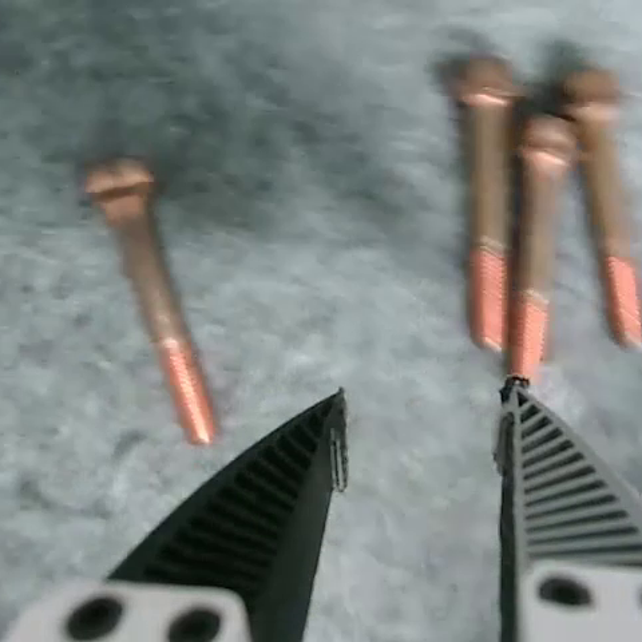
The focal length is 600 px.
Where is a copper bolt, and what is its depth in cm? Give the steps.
Location: (121, 186)
Edges: (111, 163), (213, 415)
Apparent size = sqrt((213 - 111)^2 + (415 - 163)^2) = 272 px
Physical size ≈ 6.9 cm
Depth = focal length * physical size / apparent size = 600 * 6.9 / 272 = 15.2 cm
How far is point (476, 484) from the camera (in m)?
0.18
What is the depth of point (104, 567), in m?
0.17
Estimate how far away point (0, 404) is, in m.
0.16
